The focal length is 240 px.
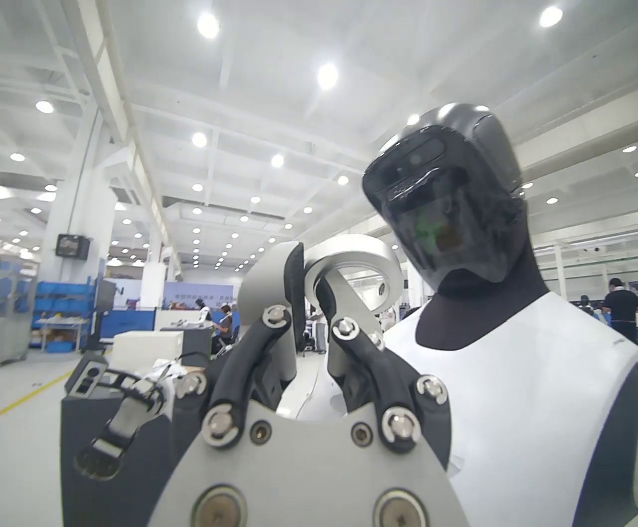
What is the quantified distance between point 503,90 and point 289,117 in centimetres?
366.4

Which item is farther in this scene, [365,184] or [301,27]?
[301,27]

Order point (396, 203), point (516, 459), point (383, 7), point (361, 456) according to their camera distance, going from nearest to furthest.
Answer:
point (361, 456) → point (516, 459) → point (396, 203) → point (383, 7)

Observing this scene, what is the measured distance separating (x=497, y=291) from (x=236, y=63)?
4.82m

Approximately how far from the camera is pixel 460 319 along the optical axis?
28.0 cm

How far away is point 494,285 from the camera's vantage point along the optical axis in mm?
277

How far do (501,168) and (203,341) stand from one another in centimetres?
359.9

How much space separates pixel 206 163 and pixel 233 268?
3739 mm

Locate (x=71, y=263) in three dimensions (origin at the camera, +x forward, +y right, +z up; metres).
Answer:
(4.561, -4.878, 0.066)

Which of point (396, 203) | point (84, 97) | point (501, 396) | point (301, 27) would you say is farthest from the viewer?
point (84, 97)

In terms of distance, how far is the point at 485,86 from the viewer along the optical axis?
11.857 ft

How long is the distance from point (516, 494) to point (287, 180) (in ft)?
21.78

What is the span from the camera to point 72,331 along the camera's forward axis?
179.35 inches

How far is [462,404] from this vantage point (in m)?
0.20

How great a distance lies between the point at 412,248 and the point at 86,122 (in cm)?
644.2

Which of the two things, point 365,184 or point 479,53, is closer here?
point 365,184

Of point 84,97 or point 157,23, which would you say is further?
point 84,97

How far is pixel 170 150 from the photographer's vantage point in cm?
536.5

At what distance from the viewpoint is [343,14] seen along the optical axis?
9.635 feet

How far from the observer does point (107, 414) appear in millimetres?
884

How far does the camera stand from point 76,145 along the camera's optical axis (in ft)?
13.76

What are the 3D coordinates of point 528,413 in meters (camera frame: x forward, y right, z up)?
(0.173, 0.171, -0.116)

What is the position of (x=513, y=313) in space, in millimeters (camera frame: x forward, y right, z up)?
(251, 221, -50)
